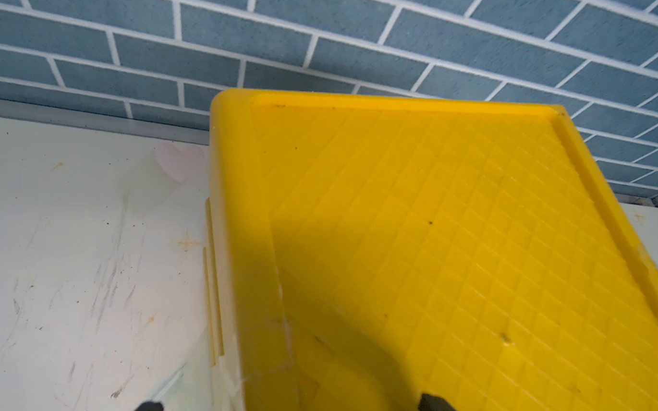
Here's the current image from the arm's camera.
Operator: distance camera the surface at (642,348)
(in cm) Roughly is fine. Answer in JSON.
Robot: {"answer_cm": 14}
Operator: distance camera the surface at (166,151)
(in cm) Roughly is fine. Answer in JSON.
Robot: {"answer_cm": 34}
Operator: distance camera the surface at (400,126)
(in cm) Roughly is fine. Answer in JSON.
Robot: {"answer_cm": 15}
